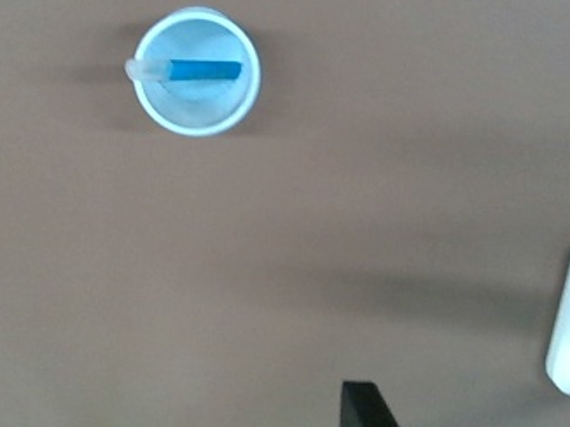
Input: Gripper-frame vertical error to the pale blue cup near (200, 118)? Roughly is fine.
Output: Approximately 4 cm up.
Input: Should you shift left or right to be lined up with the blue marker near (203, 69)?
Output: Going by the photo, right.
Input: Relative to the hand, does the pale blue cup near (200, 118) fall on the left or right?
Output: That's right.
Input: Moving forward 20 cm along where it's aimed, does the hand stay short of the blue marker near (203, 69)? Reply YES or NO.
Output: YES
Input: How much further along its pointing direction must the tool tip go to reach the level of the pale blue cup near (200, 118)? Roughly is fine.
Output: I'd say 37 cm.
